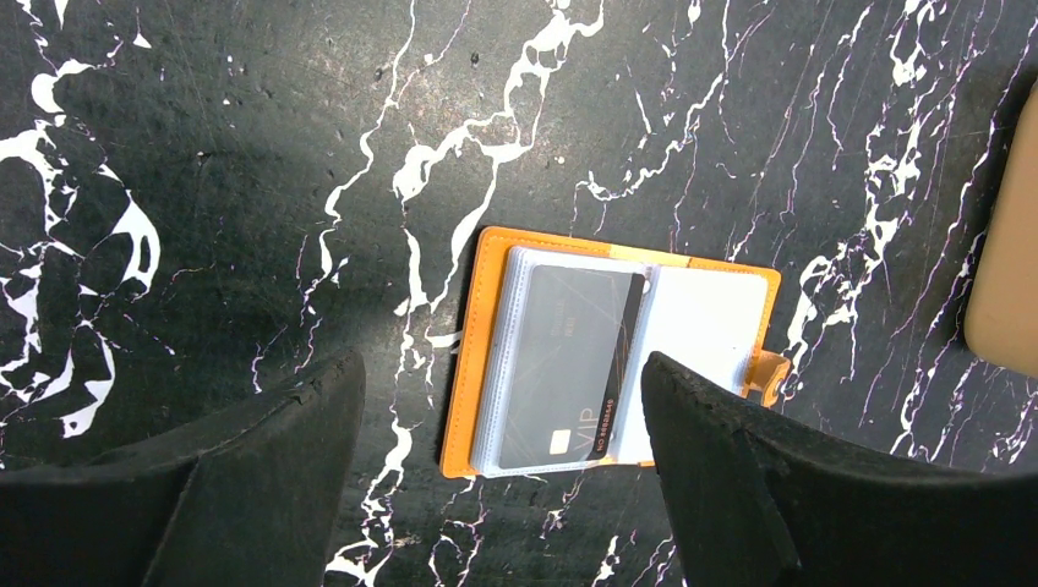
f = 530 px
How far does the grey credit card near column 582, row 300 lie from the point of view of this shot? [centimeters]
About 21.1 centimeters from the camera.

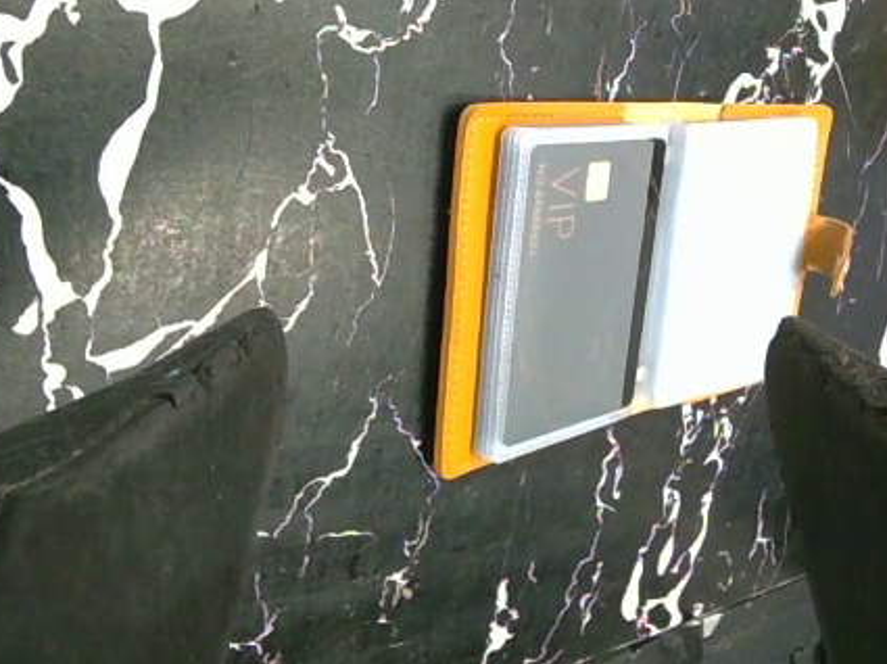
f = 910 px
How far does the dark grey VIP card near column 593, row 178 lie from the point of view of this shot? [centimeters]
About 24.9 centimeters from the camera.

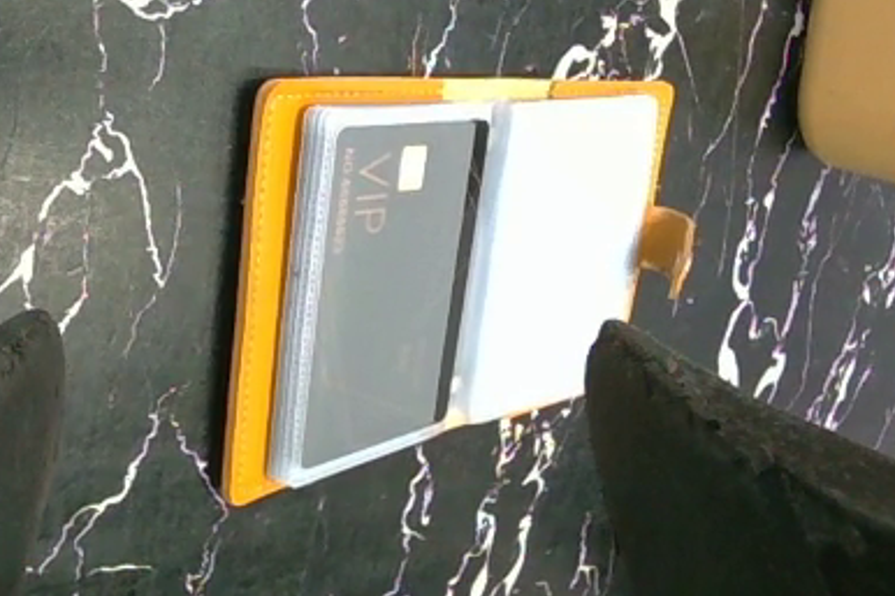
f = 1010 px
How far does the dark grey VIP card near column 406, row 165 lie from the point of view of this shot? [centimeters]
About 24.2 centimeters from the camera.

